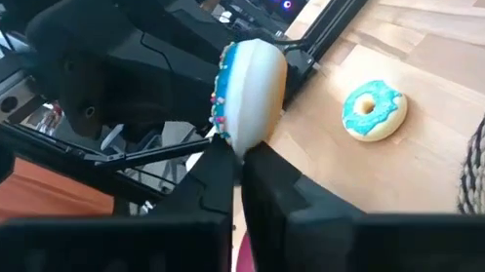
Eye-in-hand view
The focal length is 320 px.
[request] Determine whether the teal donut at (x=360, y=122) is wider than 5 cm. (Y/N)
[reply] Y
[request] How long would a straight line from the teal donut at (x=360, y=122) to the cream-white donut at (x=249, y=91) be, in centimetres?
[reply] ~36.5 cm
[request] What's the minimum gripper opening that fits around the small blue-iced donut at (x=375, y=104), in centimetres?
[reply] ~7.7 cm
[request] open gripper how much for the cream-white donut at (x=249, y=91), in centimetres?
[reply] ~2.1 cm
